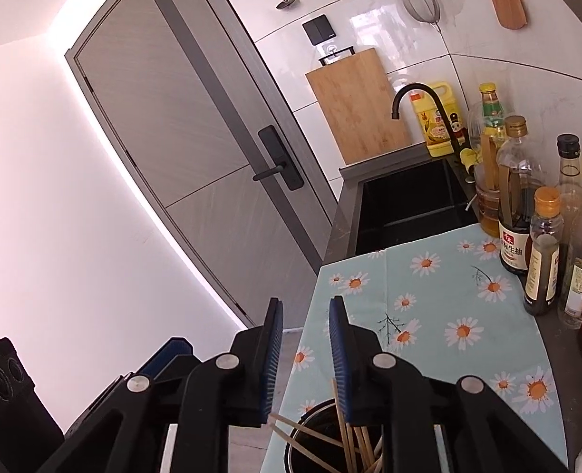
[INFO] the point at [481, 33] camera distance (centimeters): 39.5
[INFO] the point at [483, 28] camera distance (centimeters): 37.4
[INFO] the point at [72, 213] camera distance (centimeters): 108.8
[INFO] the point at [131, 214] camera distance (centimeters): 139.2
